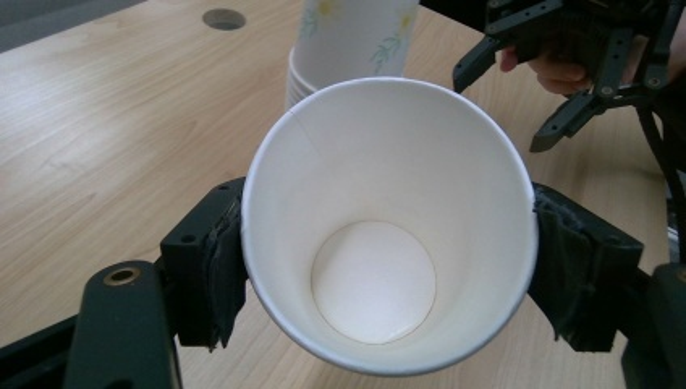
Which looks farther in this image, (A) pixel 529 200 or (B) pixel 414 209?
(B) pixel 414 209

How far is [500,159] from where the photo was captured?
0.092 metres

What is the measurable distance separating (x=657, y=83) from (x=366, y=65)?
16.5 cm

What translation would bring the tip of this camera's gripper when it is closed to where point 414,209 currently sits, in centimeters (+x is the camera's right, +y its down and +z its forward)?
(1.8, 0.4, 2.2)

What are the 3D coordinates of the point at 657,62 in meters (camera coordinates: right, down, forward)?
(0.178, -0.075, 0.198)

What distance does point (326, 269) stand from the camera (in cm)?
14.0

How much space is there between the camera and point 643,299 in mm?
66

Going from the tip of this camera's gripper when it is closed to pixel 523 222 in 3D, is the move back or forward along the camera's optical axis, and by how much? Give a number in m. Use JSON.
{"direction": "back", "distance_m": 0.025}

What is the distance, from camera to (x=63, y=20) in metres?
0.535

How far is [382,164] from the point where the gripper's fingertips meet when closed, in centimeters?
1.6

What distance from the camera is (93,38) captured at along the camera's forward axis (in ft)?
1.149

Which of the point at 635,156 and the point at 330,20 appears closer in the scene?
the point at 330,20

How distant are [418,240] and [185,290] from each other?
3.76 inches

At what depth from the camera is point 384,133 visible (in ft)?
0.357

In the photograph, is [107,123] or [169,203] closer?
[169,203]

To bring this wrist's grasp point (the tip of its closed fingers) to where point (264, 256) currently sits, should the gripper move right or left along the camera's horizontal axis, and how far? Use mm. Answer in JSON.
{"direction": "left", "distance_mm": 29}

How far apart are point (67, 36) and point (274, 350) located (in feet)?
1.203

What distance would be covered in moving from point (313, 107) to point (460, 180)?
0.160ft

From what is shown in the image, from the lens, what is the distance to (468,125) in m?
0.095

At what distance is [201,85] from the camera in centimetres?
33.6

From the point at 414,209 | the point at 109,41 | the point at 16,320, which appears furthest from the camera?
the point at 109,41

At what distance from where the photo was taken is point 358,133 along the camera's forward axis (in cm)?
10.8

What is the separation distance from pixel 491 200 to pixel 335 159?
4.9 centimetres

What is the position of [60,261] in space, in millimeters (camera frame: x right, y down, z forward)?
(-175, 41, 216)

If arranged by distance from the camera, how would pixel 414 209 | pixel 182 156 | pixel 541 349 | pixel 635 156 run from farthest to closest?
pixel 635 156, pixel 182 156, pixel 541 349, pixel 414 209

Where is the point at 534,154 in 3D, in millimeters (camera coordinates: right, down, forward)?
(198, -41, 361)

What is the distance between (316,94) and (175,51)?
33.7 centimetres
